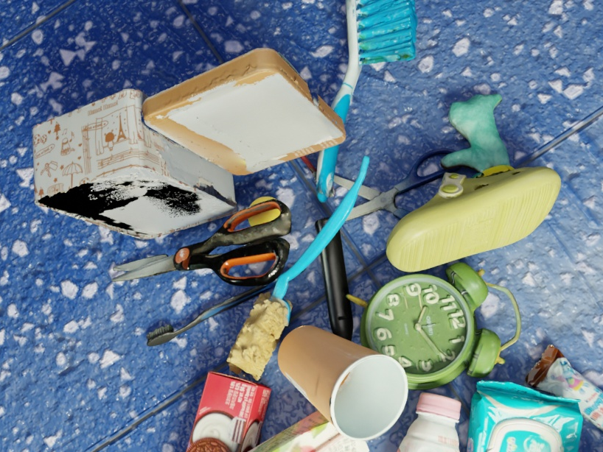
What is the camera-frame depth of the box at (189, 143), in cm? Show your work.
Edge pixels: (35, 200), (331, 108)
Actual size parallel to the image plane ≈ 29.7 cm
Size in pixels = √((331 - 35)² + (200 - 108)²) = 310 px
Focal length ≈ 680 px
Distance from the camera = focal length × actual size / size in pixels = 680 × 29.7 / 310 = 65.1 cm
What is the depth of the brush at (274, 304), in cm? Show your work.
Edge pixels: (364, 157), (246, 373)
Actual size parallel to the image plane ≈ 24.4 cm
Size in pixels = √((364 - 246)² + (373 - 157)²) = 246 px
Distance from the camera = focal length × actual size / size in pixels = 680 × 24.4 / 246 = 67.4 cm
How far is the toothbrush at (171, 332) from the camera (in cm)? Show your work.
Edge pixels: (146, 345), (268, 284)
Actual size parallel to the image plane ≈ 14.4 cm
Size in pixels = √((268 - 146)² + (345 - 284)²) = 136 px
Distance from the camera = focal length × actual size / size in pixels = 680 × 14.4 / 136 = 72.0 cm
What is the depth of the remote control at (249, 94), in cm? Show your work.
Edge pixels: (185, 105), (313, 104)
Actual size parallel to the image plane ≈ 14.5 cm
Size in pixels = √((313 - 185)² + (105 - 104)²) = 128 px
Distance from the camera = focal length × actual size / size in pixels = 680 × 14.5 / 128 = 77.0 cm
